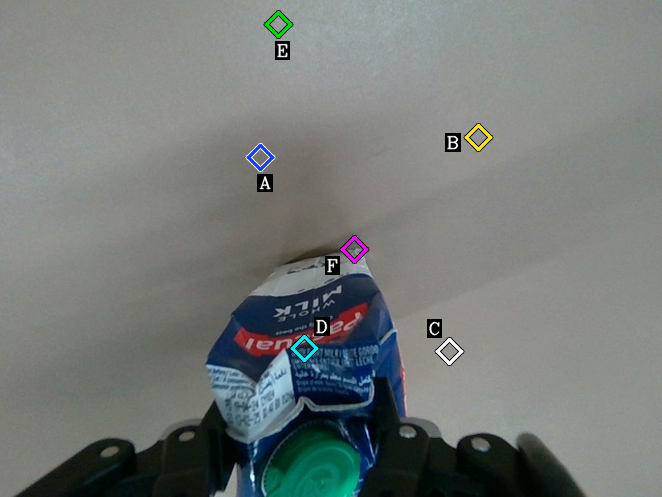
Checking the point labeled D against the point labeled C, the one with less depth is the point labeled D.
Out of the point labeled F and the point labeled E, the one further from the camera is the point labeled F.
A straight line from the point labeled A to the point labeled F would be ten centimetres long.
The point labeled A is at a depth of twenty-eight centimetres.
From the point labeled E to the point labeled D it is twenty-two centimetres.
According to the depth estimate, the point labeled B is twenty-eight centimetres from the camera.
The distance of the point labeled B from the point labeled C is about eighteen centimetres.
